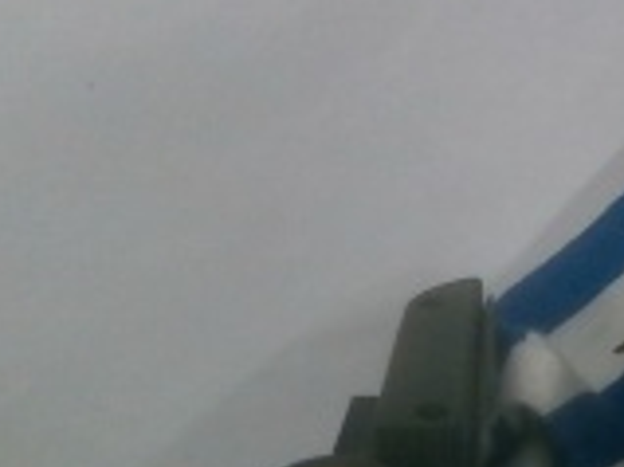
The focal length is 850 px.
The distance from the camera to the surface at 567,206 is 0.122 m.
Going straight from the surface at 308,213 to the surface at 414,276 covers 0.018 m.
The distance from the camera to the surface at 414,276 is 0.118 m.
